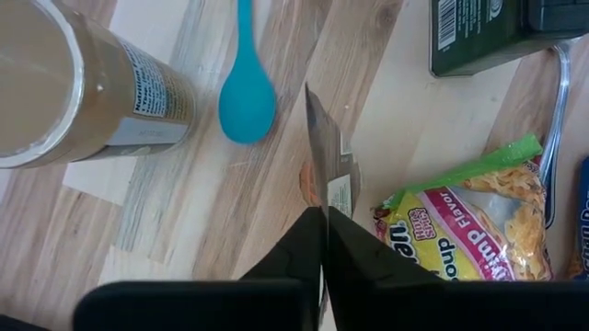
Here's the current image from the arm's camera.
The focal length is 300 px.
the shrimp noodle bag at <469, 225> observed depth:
16.6 cm
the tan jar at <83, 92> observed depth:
9.0 cm
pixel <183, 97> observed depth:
17.4 cm
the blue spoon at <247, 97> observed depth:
19.2 cm
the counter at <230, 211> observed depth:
20.6 cm
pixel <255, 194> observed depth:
20.5 cm
